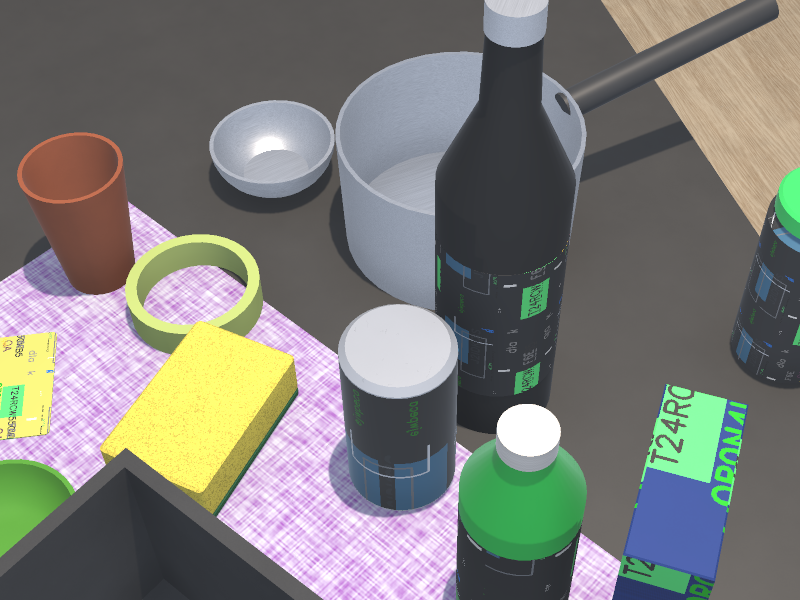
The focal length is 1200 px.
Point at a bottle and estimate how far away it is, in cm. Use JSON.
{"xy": [504, 225], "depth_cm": 62.2}
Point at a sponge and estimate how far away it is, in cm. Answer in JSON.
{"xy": [208, 412], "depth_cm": 72.9}
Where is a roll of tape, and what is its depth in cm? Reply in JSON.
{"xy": [183, 258], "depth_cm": 85.4}
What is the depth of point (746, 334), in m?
0.771
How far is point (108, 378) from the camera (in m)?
0.797
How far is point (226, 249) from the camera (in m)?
0.842
